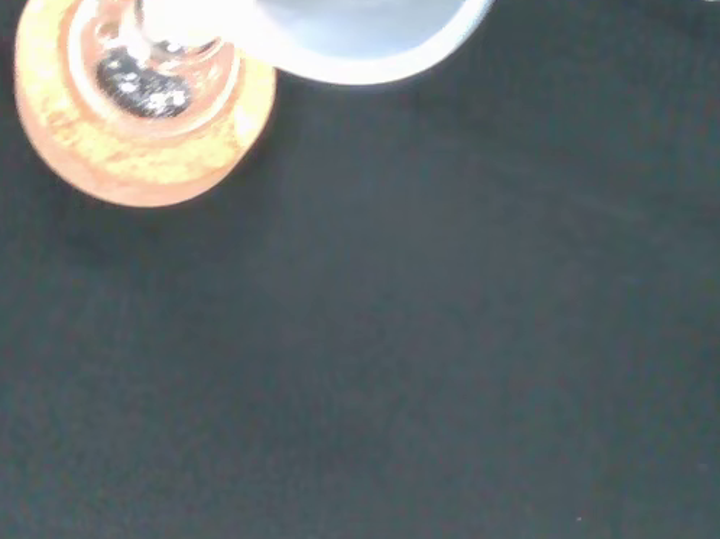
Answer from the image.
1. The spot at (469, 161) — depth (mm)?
346 millimetres
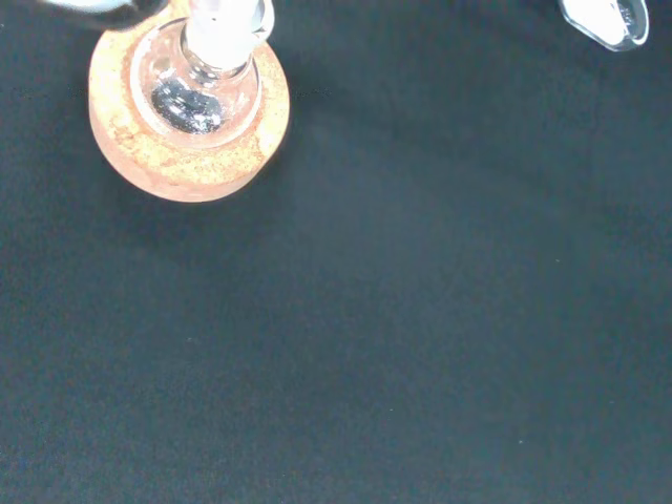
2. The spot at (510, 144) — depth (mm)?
350 millimetres
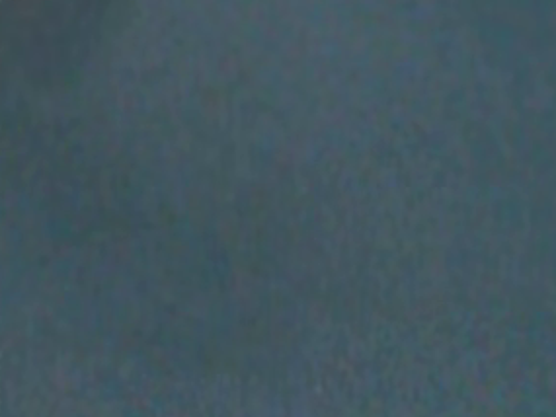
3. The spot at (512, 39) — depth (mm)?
329 millimetres
